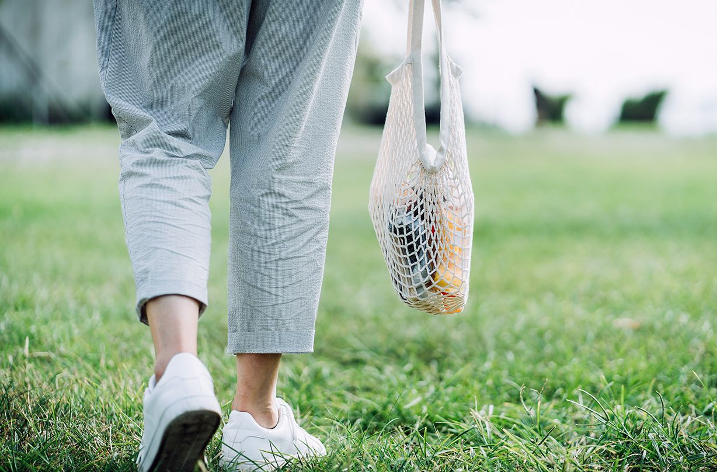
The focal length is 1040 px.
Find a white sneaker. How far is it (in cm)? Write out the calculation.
Pixel: (178, 417)
Edge pixels: (164, 469), (194, 356)
Size in the image = sqrt((194 - 164)^2 + (469 - 356)^2) = 117 px
True size: about 15.0 cm
Depth = focal length * true size / size in the image = 1040 * 15.0 / 117 = 133.3 cm
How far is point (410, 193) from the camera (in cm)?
163.4
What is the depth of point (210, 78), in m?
1.48
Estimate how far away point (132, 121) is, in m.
1.47
